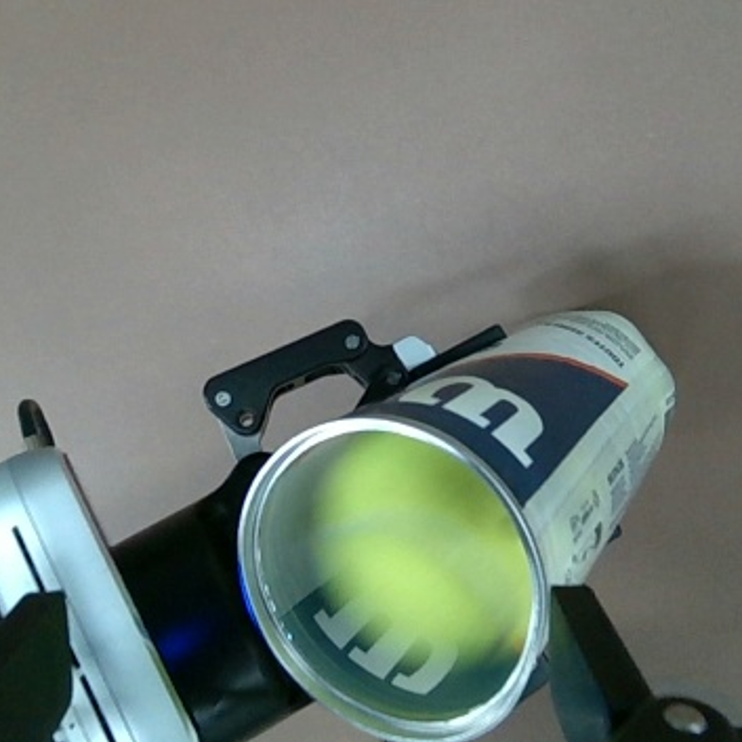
Query: Checking alignment with the tennis ball at pixel (417, 539): does the arm go left or right?
Result: Right
Query: how far forward along the gripper's pointing direction is the tennis ball at pixel (417, 539) relative to the finger tips
[centimetres]
Result: 2.2 cm
